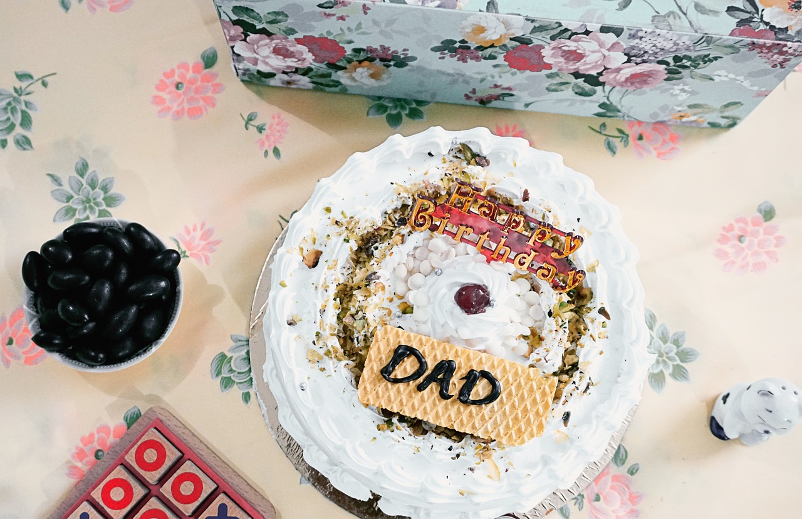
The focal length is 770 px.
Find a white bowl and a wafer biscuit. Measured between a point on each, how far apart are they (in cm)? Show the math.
White bowl: pixel (123, 364), depth: about 40.8 cm
Wafer biscuit: pixel (452, 412), depth: about 36.4 cm
Difference across the image: about 17.2 cm
Depth difference = 40.8 - 36.4 = 4.4 cm
Total distance = sqrt(difference across the image^2 + depth difference^2) = sqrt(17.2^2 + 4.4^2) = 17.8 cm
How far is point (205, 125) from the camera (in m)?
0.47
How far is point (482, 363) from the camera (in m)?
0.37
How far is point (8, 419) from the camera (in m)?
0.44
